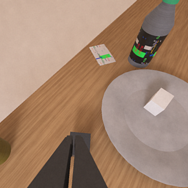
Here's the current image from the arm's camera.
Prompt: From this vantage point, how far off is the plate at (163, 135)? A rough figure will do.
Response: ~0.27 m

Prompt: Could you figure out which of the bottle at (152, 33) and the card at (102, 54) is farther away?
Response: the card

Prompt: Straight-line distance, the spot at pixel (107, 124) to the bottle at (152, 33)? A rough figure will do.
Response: ~0.22 m

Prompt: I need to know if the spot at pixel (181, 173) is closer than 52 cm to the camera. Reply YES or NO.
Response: YES

